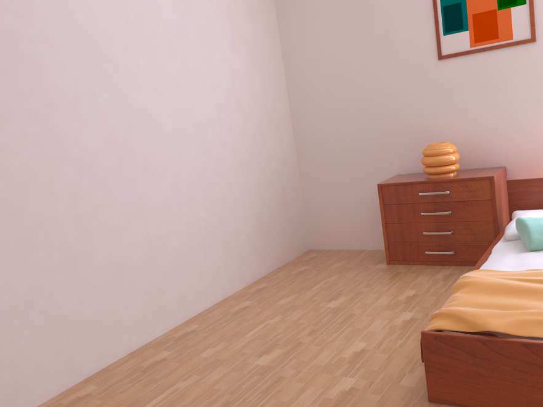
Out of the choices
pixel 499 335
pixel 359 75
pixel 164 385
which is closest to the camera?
pixel 499 335

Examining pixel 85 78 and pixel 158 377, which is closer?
pixel 158 377

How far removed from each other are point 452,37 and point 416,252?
5.12ft

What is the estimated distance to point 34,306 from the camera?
2.65 metres

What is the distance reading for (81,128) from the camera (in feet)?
9.65

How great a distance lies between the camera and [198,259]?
12.1 ft

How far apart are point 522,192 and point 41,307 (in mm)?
3041

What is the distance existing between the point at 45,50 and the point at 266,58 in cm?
208

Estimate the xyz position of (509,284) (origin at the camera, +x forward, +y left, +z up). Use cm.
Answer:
(236, -103, -35)

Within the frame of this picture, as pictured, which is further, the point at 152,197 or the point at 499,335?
the point at 152,197

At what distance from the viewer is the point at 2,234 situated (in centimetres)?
254

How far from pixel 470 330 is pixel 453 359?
129 millimetres

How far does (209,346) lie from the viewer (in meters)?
3.07

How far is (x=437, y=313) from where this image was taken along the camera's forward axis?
7.32ft

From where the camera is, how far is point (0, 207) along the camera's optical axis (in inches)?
99.9

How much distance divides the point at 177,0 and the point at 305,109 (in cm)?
150

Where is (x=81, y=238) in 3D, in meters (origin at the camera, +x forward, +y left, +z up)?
(2.90, 1.01, -0.19)

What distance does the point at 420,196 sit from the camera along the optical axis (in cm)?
389

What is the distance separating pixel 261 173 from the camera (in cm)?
436

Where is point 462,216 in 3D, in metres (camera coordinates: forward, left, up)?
(3.76, -1.31, -0.09)

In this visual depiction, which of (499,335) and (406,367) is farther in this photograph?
(406,367)

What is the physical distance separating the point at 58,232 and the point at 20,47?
3.04ft

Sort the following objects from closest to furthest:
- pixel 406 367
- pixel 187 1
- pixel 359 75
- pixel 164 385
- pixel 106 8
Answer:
1. pixel 406 367
2. pixel 164 385
3. pixel 106 8
4. pixel 187 1
5. pixel 359 75
